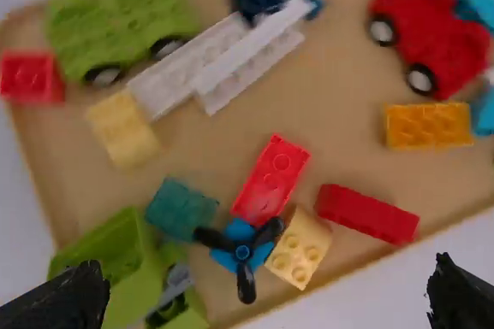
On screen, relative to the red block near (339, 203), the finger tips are lower.
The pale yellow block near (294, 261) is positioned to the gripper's right.
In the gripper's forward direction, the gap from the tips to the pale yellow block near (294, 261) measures 10.1 centimetres.
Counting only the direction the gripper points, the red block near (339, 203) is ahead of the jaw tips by 11.8 centimetres.
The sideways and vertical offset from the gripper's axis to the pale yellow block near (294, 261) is 2.0 centimetres to the right and 8.7 centimetres down.
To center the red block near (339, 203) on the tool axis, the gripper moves 5.0 centimetres to the right and 5.3 centimetres down.
